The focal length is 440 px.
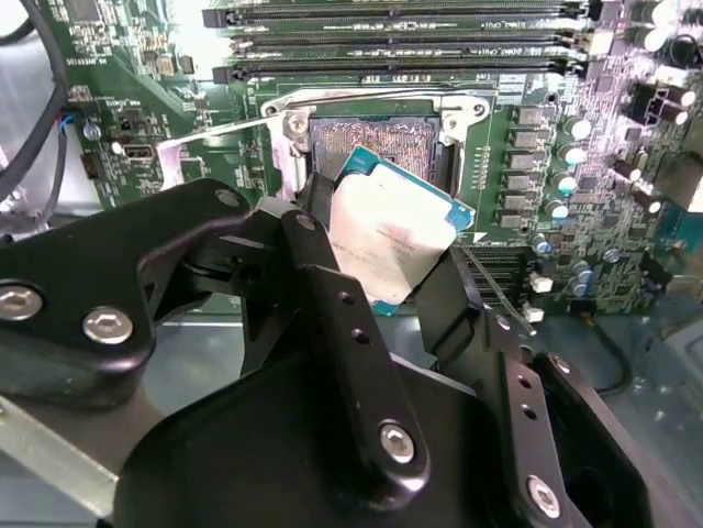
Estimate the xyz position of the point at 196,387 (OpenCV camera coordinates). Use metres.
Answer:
(-0.078, 0.064, 0.218)

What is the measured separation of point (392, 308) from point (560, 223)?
11.9cm

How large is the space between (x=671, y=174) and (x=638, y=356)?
0.299 ft

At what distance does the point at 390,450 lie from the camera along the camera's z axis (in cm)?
6.1

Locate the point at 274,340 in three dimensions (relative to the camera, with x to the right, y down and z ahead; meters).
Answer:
(-0.016, 0.017, 0.094)

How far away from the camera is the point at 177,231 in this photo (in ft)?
0.289

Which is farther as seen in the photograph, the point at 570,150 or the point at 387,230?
the point at 570,150

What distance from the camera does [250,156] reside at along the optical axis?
0.694ft

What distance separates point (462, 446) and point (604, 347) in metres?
0.196

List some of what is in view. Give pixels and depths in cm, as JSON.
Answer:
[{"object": "dark square CPU socket", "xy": [379, 143], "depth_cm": 20.3}]

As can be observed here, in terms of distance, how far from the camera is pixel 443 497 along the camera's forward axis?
2.58 inches

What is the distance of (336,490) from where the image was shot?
0.200ft

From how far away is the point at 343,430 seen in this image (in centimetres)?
6.4

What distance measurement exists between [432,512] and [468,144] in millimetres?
174

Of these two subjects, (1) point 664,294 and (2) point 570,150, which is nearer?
(2) point 570,150

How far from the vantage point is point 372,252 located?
0.148m

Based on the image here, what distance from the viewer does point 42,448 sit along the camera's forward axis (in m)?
0.057
